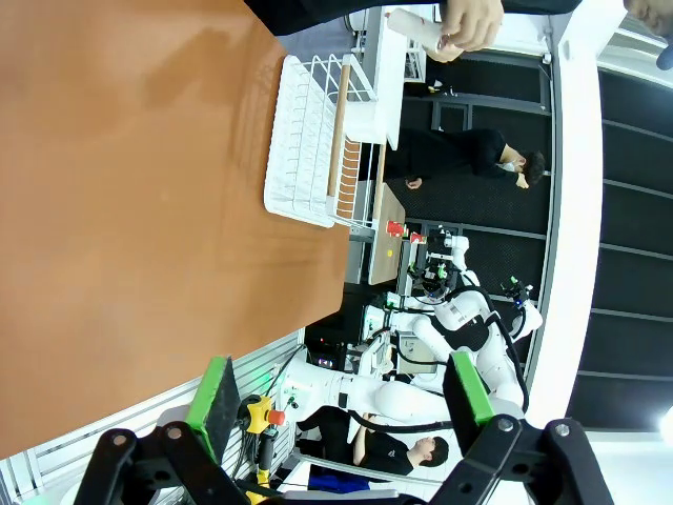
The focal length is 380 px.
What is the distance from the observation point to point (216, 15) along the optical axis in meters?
0.447

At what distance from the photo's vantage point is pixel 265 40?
590 mm

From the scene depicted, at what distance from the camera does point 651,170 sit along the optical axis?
3.816 metres

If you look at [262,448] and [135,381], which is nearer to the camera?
[135,381]

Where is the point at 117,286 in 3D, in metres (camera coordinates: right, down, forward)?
(-0.242, 0.031, 0.374)

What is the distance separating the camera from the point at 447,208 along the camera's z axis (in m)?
4.682

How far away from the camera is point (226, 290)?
598mm

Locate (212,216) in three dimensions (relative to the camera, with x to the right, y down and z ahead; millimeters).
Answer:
(-181, -62, 540)

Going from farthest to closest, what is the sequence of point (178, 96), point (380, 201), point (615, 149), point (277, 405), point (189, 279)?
point (615, 149)
point (380, 201)
point (277, 405)
point (189, 279)
point (178, 96)

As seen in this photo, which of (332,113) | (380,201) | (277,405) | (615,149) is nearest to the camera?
(332,113)

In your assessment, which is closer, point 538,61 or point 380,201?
point 380,201

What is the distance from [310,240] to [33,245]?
2.325ft

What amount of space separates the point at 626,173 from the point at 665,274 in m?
1.538

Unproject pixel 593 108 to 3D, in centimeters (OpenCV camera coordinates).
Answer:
(324.0, -187.9, 376.4)

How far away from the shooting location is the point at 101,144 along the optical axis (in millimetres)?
323

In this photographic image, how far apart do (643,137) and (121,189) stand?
19.031ft

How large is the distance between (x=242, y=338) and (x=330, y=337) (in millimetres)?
1608

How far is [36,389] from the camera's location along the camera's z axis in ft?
0.871

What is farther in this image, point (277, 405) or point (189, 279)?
point (277, 405)

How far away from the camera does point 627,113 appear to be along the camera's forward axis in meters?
3.821

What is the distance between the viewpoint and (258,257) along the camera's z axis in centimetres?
69.0

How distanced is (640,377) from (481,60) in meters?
5.010

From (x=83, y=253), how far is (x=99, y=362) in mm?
122
